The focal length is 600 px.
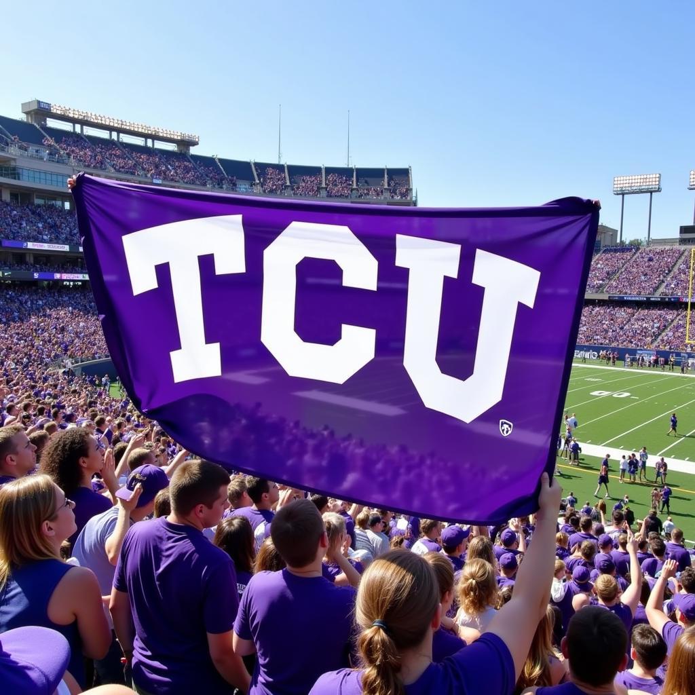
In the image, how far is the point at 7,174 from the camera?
4403cm

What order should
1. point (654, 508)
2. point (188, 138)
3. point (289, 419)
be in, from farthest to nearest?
point (188, 138), point (654, 508), point (289, 419)

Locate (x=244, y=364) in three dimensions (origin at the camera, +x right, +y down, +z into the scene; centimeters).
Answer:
(-51, 8, 300)

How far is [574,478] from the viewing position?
691 inches

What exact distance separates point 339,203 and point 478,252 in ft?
2.42

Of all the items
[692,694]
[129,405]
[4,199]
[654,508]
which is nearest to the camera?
[692,694]

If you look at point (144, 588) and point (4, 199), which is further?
point (4, 199)

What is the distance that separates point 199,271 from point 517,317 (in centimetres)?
162

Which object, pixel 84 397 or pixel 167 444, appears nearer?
pixel 167 444

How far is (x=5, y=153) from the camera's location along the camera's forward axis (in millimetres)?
43031

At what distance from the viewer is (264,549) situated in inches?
106

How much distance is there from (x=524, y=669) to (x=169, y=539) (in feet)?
5.29

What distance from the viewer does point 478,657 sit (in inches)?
60.6

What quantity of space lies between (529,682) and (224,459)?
168 centimetres

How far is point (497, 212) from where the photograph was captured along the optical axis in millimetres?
2432

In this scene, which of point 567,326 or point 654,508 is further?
point 654,508

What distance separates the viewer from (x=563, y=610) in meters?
4.94

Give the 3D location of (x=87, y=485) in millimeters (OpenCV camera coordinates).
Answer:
(-1690, 899, 3908)

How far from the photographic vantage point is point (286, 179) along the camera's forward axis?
2692 inches

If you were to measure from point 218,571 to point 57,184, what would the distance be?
51.3m

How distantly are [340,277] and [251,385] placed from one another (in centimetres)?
70

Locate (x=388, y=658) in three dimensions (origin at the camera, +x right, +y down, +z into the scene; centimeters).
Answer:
(10, 76, 148)

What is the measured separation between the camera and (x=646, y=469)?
1859 centimetres
